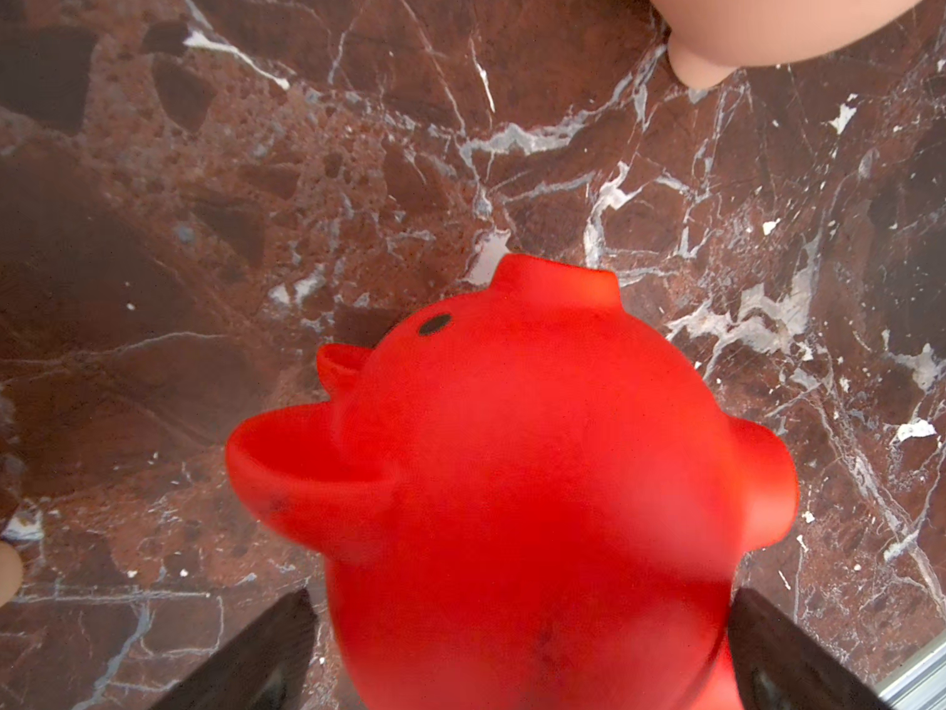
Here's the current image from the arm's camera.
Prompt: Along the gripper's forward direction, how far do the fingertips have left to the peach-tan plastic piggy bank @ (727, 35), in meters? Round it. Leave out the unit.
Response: 0.08

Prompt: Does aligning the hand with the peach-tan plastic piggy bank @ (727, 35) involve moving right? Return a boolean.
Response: true

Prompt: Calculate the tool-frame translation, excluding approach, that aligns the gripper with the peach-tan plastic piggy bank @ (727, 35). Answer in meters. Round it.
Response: right: 0.06, up: 0.11

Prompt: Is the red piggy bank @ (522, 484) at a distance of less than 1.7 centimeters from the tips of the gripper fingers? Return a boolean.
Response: false

